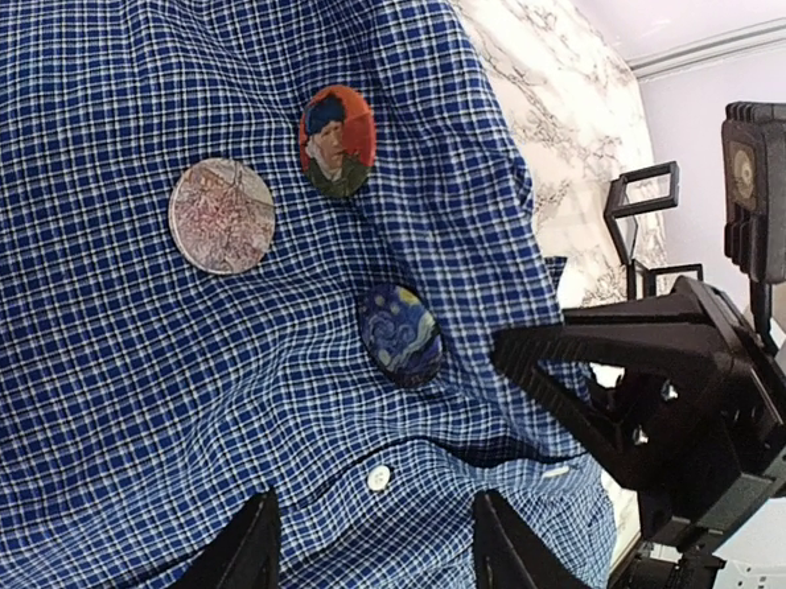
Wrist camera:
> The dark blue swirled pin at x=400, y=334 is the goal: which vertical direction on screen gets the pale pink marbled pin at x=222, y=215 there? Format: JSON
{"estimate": "down"}
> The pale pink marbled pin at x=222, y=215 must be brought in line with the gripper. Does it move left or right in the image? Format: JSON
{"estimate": "right"}
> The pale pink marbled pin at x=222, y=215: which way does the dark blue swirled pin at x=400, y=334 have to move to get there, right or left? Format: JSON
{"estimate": "left"}
